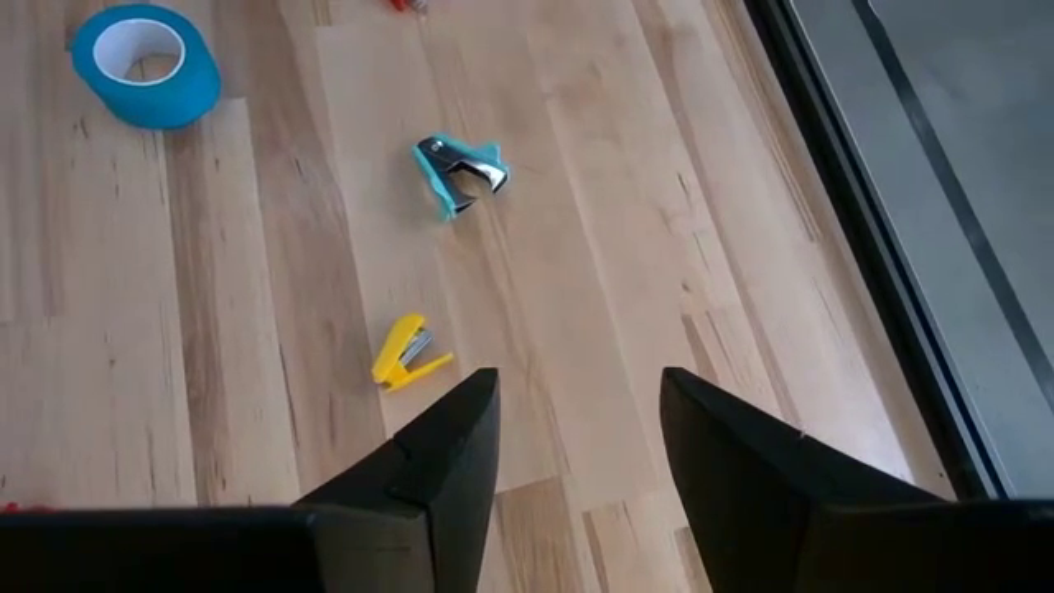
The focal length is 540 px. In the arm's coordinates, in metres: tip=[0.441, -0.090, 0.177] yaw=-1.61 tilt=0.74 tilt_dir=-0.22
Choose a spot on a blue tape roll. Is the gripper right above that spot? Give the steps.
Blue tape roll: pixel (134, 32)
Spot straight below the gripper: (502, 456)
Offset right in the image ≈ -0.211 m
Offset up in the image ≈ 0.214 m
Image right, in the arm's axes = (cos(yaw), sin(yaw)) = (cos(-1.61), sin(-1.61)) = (-0.039, -0.999)
Image up, in the arm's axes = (-sin(yaw), cos(yaw)) = (0.999, -0.039)
Move = offset right * image right + offset up * image up = -0.211 * (-0.039, -0.999) + 0.214 * (0.999, -0.039) = (0.222, 0.202) m
Target = tip + move = (0.441, -0.090) + (0.222, 0.202) = (0.663, 0.112) m
Distance to move = sqrt(0.222^2 + 0.202^2) = 0.300 m
Lined up (within 0.02 m)? 0.300 >= 0.02, so no
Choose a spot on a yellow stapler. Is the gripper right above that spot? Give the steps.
Yellow stapler: pixel (407, 340)
Spot straight below the gripper: (502, 456)
Offset right in the image ≈ -0.052 m
Offset up in the image ≈ 0.054 m
Image right, in the arm's axes = (cos(yaw), sin(yaw)) = (cos(-1.61), sin(-1.61)) = (-0.039, -0.999)
Image up, in the arm's axes = (-sin(yaw), cos(yaw)) = (0.999, -0.039)
Move = offset right * image right + offset up * image up = -0.052 * (-0.039, -0.999) + 0.054 * (0.999, -0.039) = (0.056, 0.050) m
Target = tip + move = (0.441, -0.090) + (0.056, 0.050) = (0.497, -0.040) m
Distance to move = sqrt(0.056^2 + 0.050^2) = 0.075 m
Lined up (within 0.02 m)? 0.075 >= 0.02, so no
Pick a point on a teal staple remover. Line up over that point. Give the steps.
Teal staple remover: pixel (445, 155)
Spot straight below the gripper: (502, 456)
Offset right in the image ≈ -0.040 m
Offset up in the image ≈ 0.165 m
Image right, in the arm's axes = (cos(yaw), sin(yaw)) = (cos(-1.61), sin(-1.61)) = (-0.039, -0.999)
Image up, in the arm's axes = (-sin(yaw), cos(yaw)) = (0.999, -0.039)
Move = offset right * image right + offset up * image up = -0.040 * (-0.039, -0.999) + 0.165 * (0.999, -0.039) = (0.166, 0.034) m
Target = tip + move = (0.441, -0.090) + (0.166, 0.034) = (0.607, -0.056) m
Distance to move = sqrt(0.166^2 + 0.034^2) = 0.169 m
Lined up before moving (within 0.02 m)? 0.169 >= 0.02, so no
